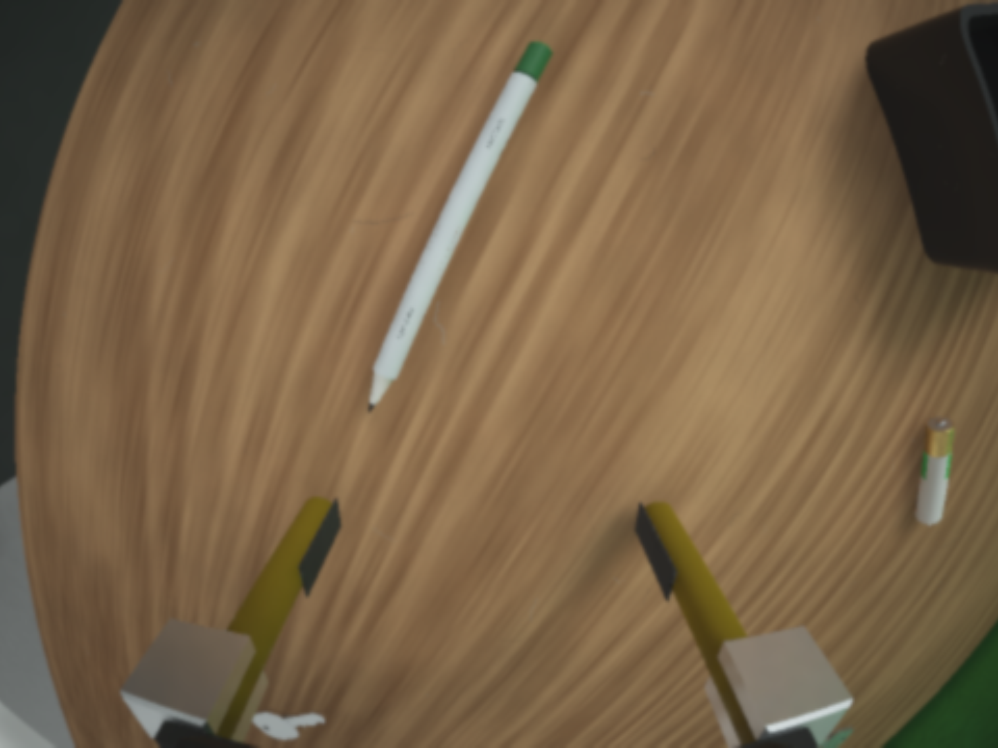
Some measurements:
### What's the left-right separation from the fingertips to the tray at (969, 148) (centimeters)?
Around 15.3 cm right.

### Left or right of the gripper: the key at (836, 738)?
For the key at (836, 738), it's right.

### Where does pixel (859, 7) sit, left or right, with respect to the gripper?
Easy: right.

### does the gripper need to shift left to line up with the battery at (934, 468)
nope

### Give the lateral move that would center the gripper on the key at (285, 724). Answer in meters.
0.108 m left, approximately.

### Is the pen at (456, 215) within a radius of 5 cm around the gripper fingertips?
nope

